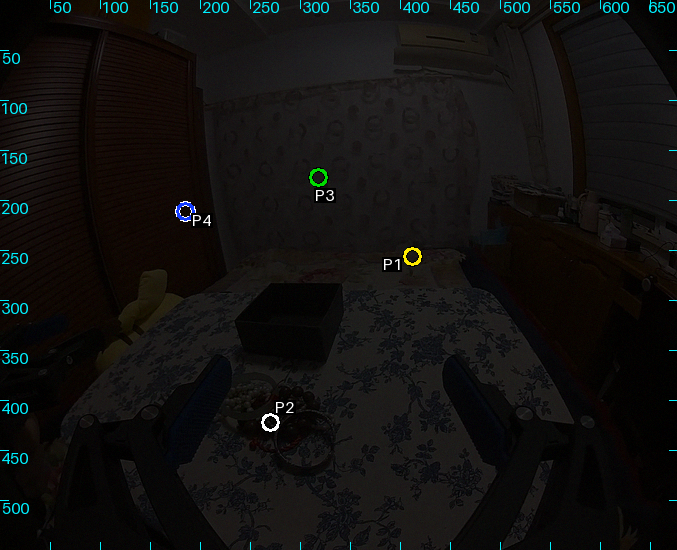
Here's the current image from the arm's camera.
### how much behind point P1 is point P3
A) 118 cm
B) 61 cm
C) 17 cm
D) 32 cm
B) 61 cm

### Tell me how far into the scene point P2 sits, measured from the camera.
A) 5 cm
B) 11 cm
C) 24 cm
C) 24 cm

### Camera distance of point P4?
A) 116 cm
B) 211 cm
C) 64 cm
A) 116 cm

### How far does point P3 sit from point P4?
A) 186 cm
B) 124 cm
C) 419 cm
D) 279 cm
B) 124 cm

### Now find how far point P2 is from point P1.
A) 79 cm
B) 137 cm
B) 137 cm

